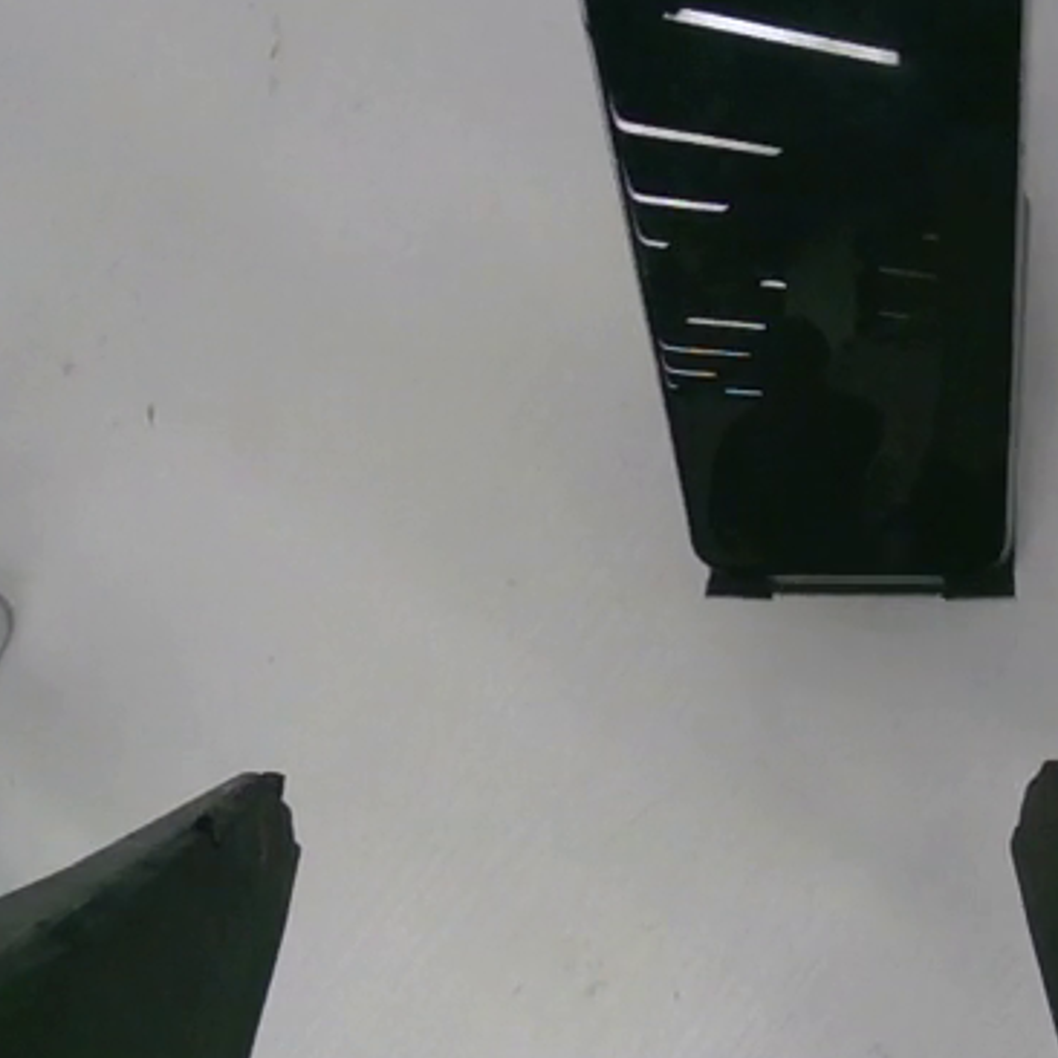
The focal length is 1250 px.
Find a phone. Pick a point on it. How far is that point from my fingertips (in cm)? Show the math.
Where the fingertips would meet: at (657, 793), depth ~ 14.9 cm
Phone: at (807, 62), depth ~ 20.0 cm
Ahead = object depth - fingertip depth = 20.0 - 14.9 = 5.1 cm
Right of the fingertips ~ 2.4 cm
Down from the fingertips ~ -11.2 cm
Distance = sqrt(ahead**2 + right**2 + down**2) = sqrt(5.1**2 + 2.4**2 + (-11.2)**2) = 12.5 cm
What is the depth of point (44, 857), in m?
0.41
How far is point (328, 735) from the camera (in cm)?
38.3
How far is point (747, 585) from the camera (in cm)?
29.6
